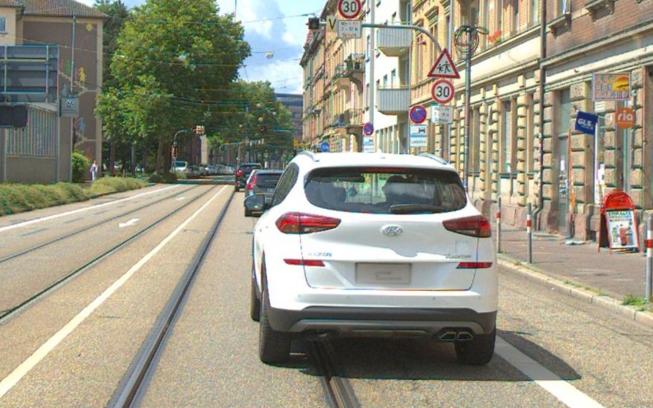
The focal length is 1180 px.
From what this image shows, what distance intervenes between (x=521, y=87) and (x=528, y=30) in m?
1.73

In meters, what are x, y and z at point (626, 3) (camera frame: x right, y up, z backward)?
(5.87, 3.74, -23.24)

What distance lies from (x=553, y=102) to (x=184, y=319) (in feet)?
60.1

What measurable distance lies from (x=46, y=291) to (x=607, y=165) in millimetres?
13551

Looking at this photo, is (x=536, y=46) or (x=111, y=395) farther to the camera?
(x=536, y=46)

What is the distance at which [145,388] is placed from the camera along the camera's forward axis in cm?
860

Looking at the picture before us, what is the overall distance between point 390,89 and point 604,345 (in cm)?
5044

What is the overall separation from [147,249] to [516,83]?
14.1m

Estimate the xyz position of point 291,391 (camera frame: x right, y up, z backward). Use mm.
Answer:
(-245, -1252, -8356)

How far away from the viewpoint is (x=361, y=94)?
7699 cm

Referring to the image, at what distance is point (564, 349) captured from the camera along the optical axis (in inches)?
424

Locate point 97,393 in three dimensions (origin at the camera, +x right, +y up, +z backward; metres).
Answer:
(-1.56, -1.22, -8.04)

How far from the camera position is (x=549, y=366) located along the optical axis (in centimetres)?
971

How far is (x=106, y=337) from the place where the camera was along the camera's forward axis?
10675 mm

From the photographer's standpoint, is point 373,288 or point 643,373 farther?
point 643,373

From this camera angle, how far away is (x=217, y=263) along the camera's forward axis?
64.0ft

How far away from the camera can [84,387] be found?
821 centimetres

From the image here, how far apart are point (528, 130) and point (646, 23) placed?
33.1 feet

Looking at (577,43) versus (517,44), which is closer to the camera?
(577,43)

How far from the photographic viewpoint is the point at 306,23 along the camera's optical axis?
29033 mm

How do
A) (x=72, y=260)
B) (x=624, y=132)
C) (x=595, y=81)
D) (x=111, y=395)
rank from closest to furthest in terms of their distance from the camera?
(x=111, y=395), (x=72, y=260), (x=595, y=81), (x=624, y=132)

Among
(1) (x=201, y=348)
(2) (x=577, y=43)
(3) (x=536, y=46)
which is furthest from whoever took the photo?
(3) (x=536, y=46)

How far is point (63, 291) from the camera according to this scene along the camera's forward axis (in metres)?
14.6
